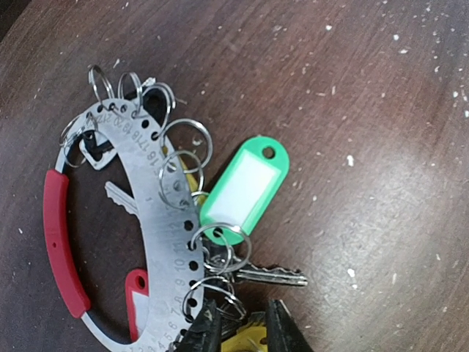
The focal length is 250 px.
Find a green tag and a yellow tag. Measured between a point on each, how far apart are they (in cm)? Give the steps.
Green tag: at (245, 182), depth ~ 9.9 cm
Yellow tag: at (245, 343), depth ~ 9.7 cm
Gap in the image plane ~ 7.4 cm
Depth gap = 9.9 - 9.7 = 0.2 cm
Distance = sqrt(gap in the image plane**2 + depth gap**2) = sqrt(7.4**2 + 0.2**2) = 7.4 cm
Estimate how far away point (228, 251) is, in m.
0.098
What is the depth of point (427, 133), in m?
0.100
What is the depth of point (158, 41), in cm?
11.3
